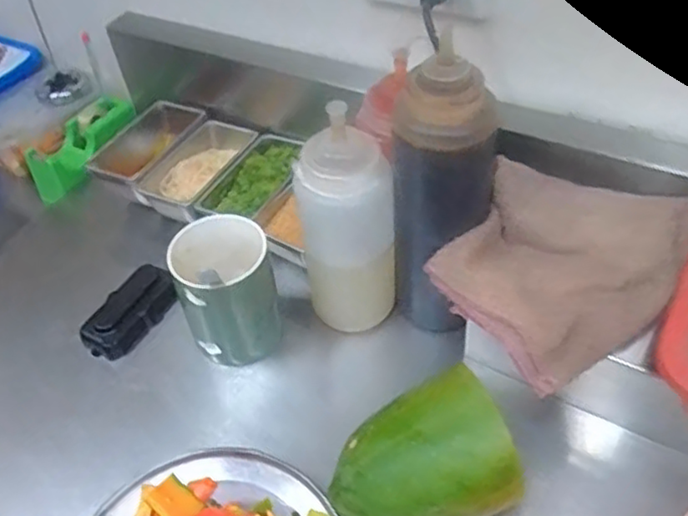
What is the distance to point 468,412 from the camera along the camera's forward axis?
452 millimetres

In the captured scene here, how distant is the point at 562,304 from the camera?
1.652 ft

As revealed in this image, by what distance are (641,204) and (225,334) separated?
0.372 metres

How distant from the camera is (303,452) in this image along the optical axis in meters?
0.652

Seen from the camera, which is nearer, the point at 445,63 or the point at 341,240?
the point at 445,63

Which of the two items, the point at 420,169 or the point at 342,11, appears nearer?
the point at 420,169

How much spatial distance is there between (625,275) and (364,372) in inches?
10.21

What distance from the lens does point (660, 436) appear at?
54.7 cm

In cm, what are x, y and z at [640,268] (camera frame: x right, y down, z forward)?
(22.9, 0.8, 51.6)

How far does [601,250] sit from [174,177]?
1.457ft

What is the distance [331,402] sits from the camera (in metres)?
0.655

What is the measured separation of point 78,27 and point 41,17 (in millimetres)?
54

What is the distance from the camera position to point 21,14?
114.8cm

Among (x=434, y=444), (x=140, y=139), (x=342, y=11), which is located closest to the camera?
(x=434, y=444)

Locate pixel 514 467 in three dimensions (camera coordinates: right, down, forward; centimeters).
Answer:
(11.4, 14.0, 44.6)

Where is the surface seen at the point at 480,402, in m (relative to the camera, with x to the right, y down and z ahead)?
(0.092, 0.098, 0.452)

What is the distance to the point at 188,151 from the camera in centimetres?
75.0

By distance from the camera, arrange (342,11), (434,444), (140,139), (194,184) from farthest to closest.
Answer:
(140,139) → (194,184) → (342,11) → (434,444)

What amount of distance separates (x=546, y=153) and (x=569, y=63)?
0.257ft

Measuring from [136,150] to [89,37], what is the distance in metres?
0.178

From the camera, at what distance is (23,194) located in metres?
0.935

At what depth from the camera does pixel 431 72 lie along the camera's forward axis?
0.477m

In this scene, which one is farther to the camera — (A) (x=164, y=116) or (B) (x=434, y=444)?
(A) (x=164, y=116)
